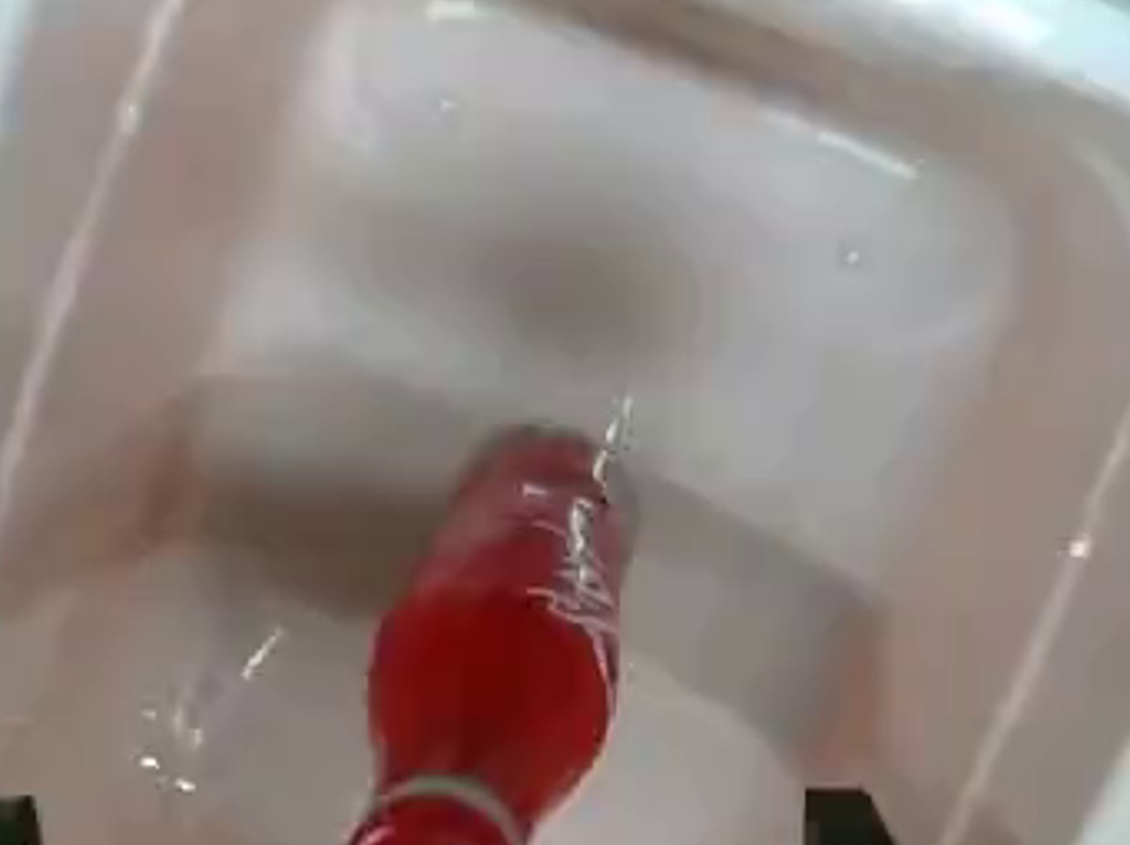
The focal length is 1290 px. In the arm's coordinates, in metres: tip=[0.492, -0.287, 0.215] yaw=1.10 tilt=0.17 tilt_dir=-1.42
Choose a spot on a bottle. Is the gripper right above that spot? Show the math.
Bottle: pixel (495, 651)
Where the gripper would land: (577, 391)
Error right in the picture ≈ -0.005 m
Error up in the picture ≈ -0.021 m
Picture right, in the arm's axes = (cos(yaw), sin(yaw)) = (cos(1.10), sin(1.10)) = (0.454, 0.891)
Picture up, in the arm's axes = (-sin(yaw), cos(yaw)) = (-0.891, 0.454)
Move = error right * picture right + error up * picture up = -0.005 * (0.454, 0.891) + (-0.021) * (-0.891, 0.454) = (0.016, -0.014) m
New position = tip + move = (0.492, -0.287) + (0.016, -0.014) = (0.508, -0.301) m
Distance to move = sqrt(0.016^2 + (-0.014)^2) = 0.021 m
Lined up (within 0.02 m)? 0.021 >= 0.02, so no
